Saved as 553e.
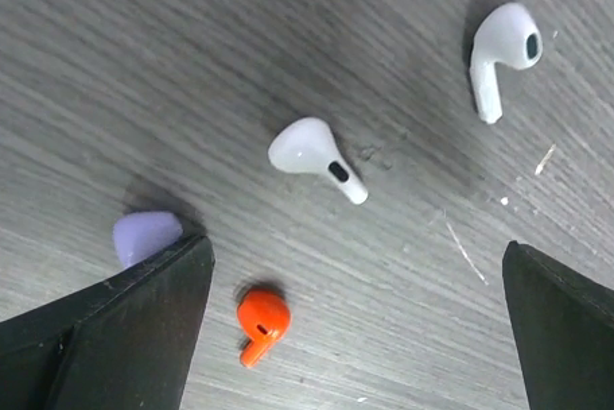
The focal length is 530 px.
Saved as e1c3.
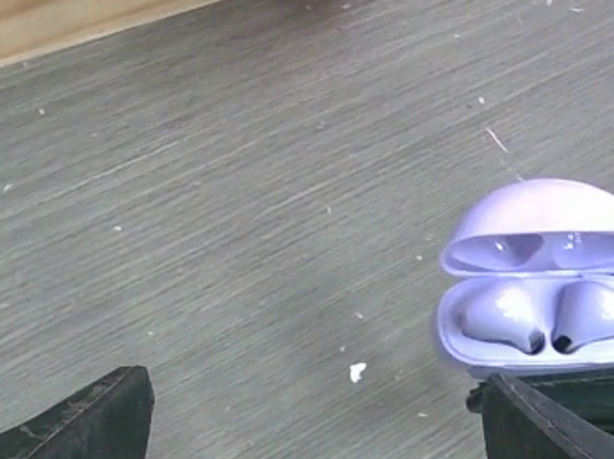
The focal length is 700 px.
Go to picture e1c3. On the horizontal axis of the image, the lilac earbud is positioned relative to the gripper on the right.
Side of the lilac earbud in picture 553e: left.
